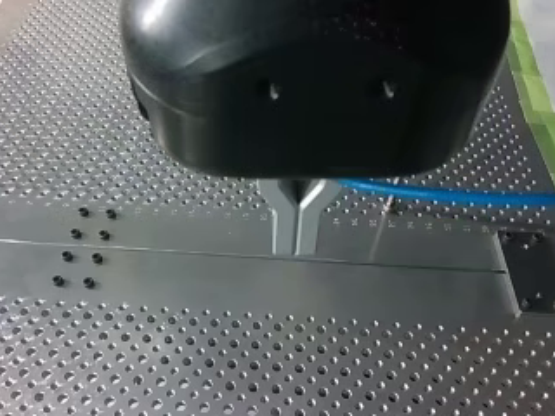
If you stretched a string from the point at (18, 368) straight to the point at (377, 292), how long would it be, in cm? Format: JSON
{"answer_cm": 33.8}
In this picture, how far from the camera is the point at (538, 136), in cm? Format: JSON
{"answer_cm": 68.9}
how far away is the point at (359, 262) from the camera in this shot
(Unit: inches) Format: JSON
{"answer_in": 21.4}
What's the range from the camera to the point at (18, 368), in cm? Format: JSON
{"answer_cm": 44.9}
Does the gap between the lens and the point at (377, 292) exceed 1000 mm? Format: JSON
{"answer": false}
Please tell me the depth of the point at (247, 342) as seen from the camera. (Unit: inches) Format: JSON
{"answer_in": 18.8}
